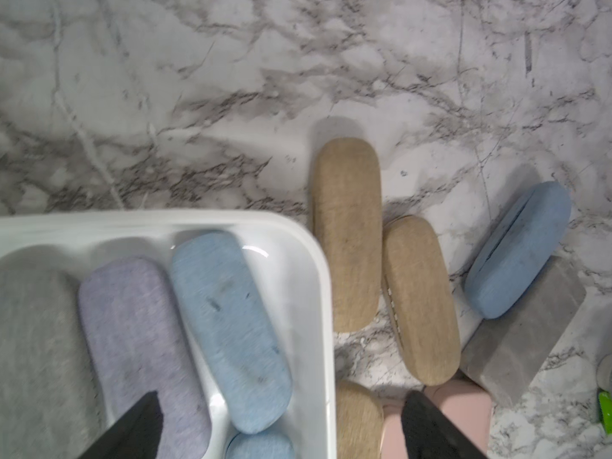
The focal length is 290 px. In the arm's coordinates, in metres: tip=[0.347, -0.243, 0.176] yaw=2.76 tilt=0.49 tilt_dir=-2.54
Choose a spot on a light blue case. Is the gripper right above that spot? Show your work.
Light blue case: pixel (214, 286)
Where the gripper would land: (228, 304)
Gap right in the image ≈ -0.010 m
Gap up in the image ≈ 0.013 m
Image right, in the arm's axes = (cos(yaw), sin(yaw)) = (cos(2.76), sin(2.76)) = (-0.928, 0.372)
Image up, in the arm's axes = (-sin(yaw), cos(yaw)) = (-0.372, -0.928)
Move = gap right · image right + gap up · image up = -0.010 · (-0.928, 0.372) + 0.013 · (-0.372, -0.928) = (0.004, -0.016) m
Goal = tip + move = (0.347, -0.243) + (0.004, -0.016) = (0.351, -0.259) m
Distance to move = √(0.004² + (-0.016)²) = 0.016 m
Lined up (within 0.02 m)? 0.016 < 0.02, so yes
